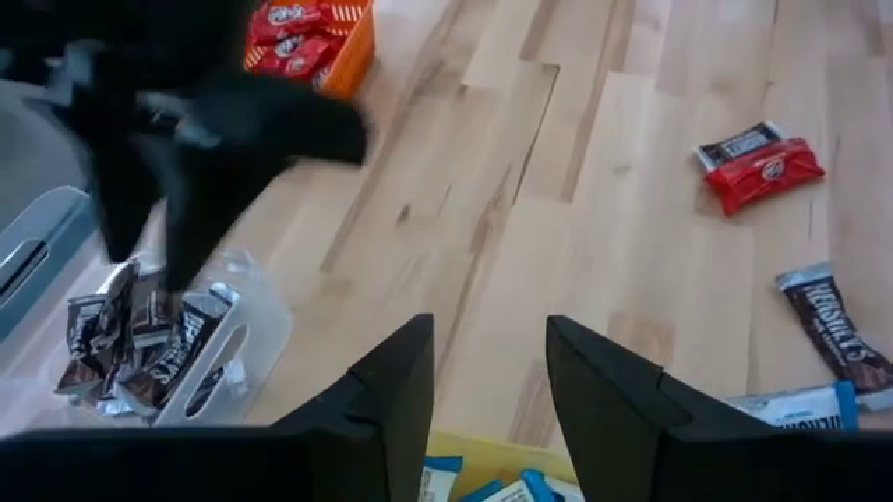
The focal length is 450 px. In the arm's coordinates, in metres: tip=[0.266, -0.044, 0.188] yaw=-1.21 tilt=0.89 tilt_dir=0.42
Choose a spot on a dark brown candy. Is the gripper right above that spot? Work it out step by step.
Dark brown candy: at (857, 363)
Going straight down, the gripper lands at: (494, 449)
Gap right in the picture: about 0.216 m
Gap up in the picture: about 0.040 m
Picture right, in the arm's axes = (cos(yaw), sin(yaw)) = (cos(-1.21), sin(-1.21)) = (0.353, -0.936)
Picture up, in the arm's axes = (-sin(yaw), cos(yaw)) = (0.936, 0.353)
Move = gap right * picture right + gap up * picture up = 0.216 * (0.353, -0.936) + 0.040 * (0.936, 0.353) = (0.114, -0.188) m
Goal = tip + move = (0.266, -0.044) + (0.114, -0.188) = (0.380, -0.232) m
Length of the move = sqrt(0.114^2 + (-0.188)^2) = 0.220 m
Lined up (within 0.02 m)? 0.220 >= 0.02, so no
